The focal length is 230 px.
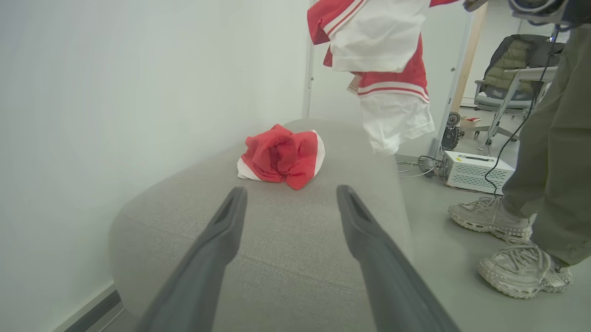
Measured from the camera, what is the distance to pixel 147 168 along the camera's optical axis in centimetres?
62.8

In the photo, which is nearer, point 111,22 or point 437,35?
point 111,22

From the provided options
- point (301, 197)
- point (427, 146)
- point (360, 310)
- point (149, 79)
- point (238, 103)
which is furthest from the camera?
point (427, 146)

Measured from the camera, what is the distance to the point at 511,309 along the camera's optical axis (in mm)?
608

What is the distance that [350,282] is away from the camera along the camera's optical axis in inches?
11.75

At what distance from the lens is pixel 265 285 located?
1.027 feet

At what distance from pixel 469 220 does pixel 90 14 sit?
4.457ft

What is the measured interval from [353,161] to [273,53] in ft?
2.487

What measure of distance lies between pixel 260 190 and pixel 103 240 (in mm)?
444

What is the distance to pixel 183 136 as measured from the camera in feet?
2.358

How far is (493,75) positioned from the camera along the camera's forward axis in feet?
6.845

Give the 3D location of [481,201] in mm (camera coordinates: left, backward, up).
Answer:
(-792, -958, -117)

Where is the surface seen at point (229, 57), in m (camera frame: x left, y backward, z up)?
(0.249, -0.816, 0.428)

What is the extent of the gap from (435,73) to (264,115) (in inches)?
41.46

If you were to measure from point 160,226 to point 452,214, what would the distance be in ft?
3.683

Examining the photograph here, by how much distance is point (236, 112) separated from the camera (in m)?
0.933

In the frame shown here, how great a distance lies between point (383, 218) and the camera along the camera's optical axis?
399mm

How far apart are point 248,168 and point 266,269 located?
234 millimetres

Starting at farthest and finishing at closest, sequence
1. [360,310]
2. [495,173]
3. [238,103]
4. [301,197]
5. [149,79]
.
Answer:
[495,173]
[238,103]
[149,79]
[301,197]
[360,310]

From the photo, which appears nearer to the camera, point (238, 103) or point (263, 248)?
point (263, 248)

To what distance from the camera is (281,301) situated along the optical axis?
305 mm

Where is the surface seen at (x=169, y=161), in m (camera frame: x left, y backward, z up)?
(0.399, -0.695, 0.043)

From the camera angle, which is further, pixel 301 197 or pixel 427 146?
pixel 427 146
